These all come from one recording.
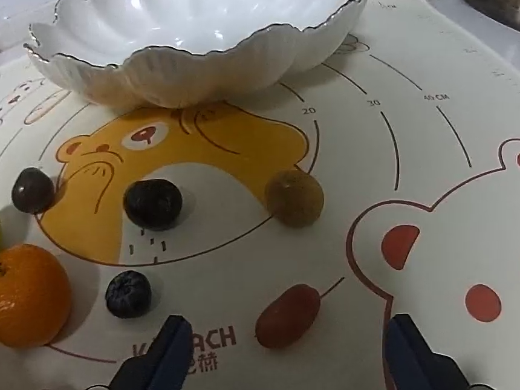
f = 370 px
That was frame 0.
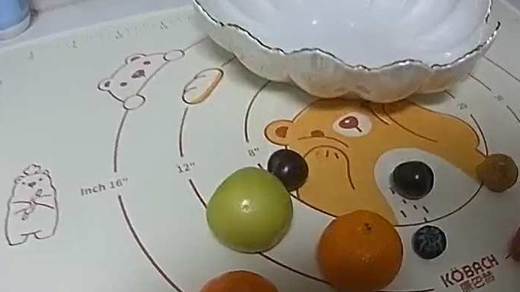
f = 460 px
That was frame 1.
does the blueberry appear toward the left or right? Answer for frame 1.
right
